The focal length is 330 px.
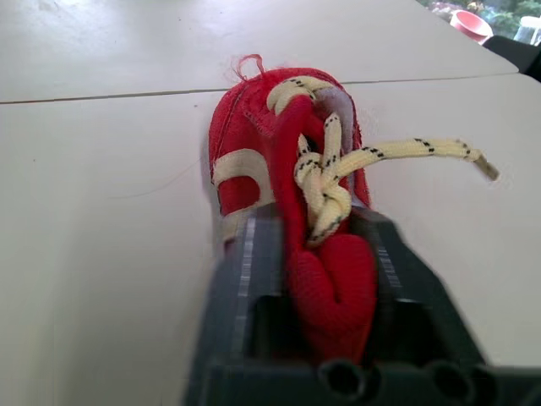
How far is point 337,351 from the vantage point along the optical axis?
6.2cm

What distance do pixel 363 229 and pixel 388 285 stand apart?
1.6 cm

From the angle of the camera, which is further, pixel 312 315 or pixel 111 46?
pixel 111 46

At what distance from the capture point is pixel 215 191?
132 mm

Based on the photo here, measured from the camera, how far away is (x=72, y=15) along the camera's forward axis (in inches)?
8.83

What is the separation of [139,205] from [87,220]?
18 millimetres

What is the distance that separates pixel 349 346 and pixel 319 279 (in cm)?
1.3

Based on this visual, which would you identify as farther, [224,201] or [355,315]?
[224,201]

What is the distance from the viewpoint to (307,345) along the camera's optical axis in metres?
0.06

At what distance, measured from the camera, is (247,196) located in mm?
113

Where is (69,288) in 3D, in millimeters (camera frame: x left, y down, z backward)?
(62, 26, -100)

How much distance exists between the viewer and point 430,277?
6.4cm

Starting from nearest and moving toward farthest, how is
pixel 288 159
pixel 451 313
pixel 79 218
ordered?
pixel 451 313 → pixel 288 159 → pixel 79 218

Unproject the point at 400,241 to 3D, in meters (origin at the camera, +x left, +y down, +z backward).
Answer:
(-0.027, 0.008, -0.071)

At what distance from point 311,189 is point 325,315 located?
0.03m

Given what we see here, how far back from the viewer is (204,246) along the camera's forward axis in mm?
115

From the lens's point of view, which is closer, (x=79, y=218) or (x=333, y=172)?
(x=333, y=172)

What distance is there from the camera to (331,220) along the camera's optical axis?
74mm

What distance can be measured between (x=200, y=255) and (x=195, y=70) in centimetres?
13.2

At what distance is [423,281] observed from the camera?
0.06 metres

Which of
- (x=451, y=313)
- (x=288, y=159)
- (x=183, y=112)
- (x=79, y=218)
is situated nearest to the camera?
(x=451, y=313)

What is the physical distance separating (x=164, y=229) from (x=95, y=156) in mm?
53

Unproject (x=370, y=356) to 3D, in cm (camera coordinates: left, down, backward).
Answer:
(-1.9, 2.9, -6.3)
